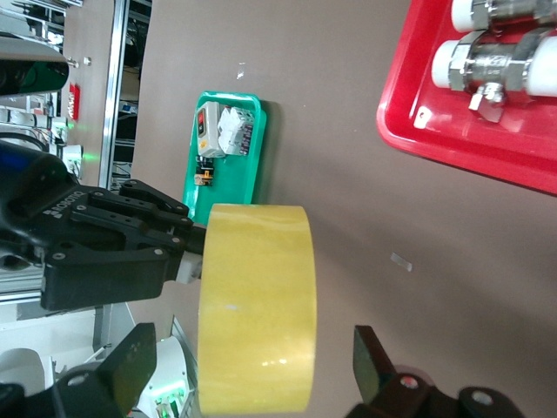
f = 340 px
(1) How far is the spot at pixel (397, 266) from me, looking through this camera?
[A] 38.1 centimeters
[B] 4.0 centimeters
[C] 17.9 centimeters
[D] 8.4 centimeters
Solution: [A] 38.1 centimeters
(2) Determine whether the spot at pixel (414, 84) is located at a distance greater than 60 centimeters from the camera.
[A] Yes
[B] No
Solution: [B] No
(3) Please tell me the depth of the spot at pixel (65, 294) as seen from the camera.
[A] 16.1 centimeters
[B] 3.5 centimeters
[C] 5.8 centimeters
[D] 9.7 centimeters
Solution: [A] 16.1 centimeters
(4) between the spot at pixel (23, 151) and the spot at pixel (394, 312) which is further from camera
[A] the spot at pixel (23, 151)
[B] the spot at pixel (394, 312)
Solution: [B] the spot at pixel (394, 312)
